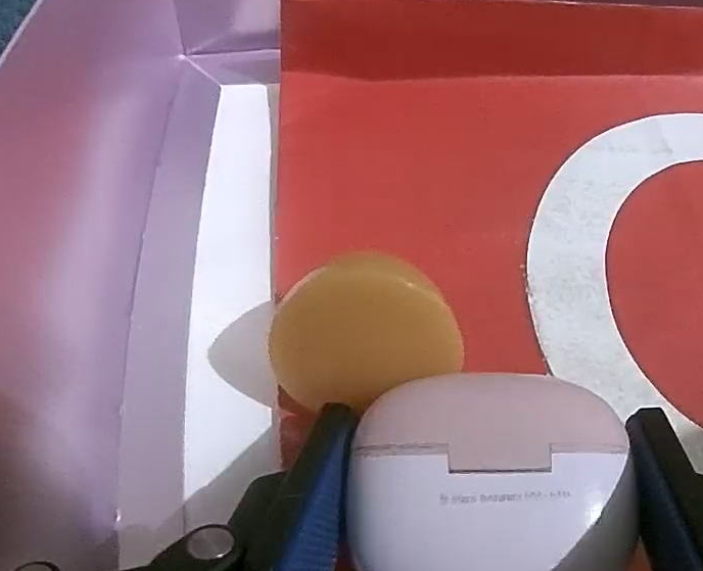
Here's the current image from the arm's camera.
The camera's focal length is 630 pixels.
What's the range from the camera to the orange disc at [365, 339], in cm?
11.5 centimetres
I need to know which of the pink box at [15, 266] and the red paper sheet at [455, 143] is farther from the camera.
The red paper sheet
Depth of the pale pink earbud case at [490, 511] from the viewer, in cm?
9.4 centimetres
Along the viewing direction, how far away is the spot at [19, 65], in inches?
3.9 inches
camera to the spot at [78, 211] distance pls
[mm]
129 millimetres
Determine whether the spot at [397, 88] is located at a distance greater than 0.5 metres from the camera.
No
